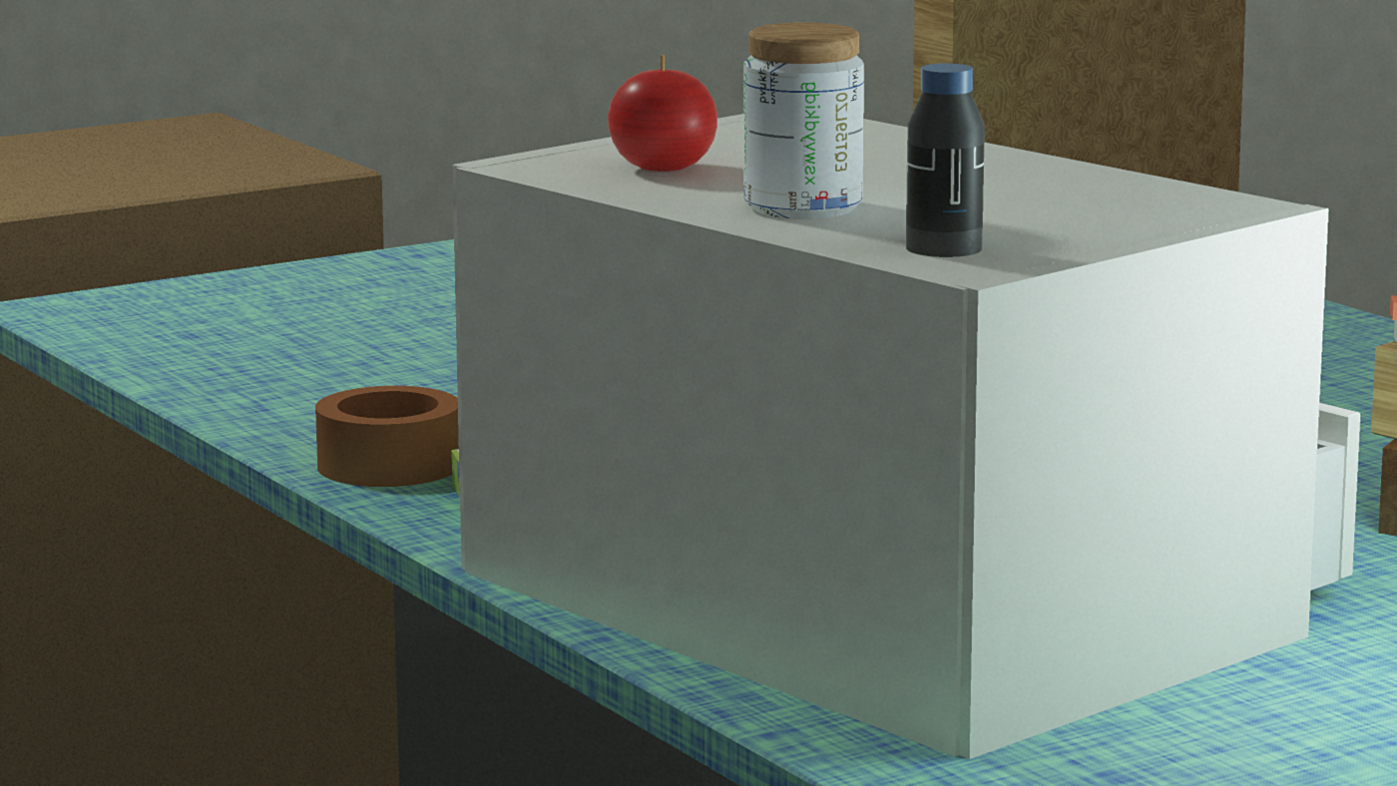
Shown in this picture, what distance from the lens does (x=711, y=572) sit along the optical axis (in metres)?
2.14

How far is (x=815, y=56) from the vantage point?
6.824 feet

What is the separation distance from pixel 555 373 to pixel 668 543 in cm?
14.1

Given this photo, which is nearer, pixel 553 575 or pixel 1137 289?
pixel 1137 289

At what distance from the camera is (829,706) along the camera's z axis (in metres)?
2.08

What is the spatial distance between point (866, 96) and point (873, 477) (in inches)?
154.85

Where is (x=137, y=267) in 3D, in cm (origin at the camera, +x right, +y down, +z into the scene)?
(-58.9, -13.1, 359.6)

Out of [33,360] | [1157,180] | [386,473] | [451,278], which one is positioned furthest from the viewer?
[451,278]

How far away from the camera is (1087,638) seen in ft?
6.74

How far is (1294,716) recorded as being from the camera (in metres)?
2.07

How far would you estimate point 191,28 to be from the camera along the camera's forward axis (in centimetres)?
636.6

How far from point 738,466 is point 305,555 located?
1745mm

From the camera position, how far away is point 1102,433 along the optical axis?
2.02 meters

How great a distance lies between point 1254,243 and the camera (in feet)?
6.85

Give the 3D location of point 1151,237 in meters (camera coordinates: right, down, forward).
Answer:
(0.271, -0.093, 2.056)

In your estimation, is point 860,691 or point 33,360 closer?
point 860,691

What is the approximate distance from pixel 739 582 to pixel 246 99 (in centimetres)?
437.4

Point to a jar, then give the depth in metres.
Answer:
[803, 121], 2.087 metres
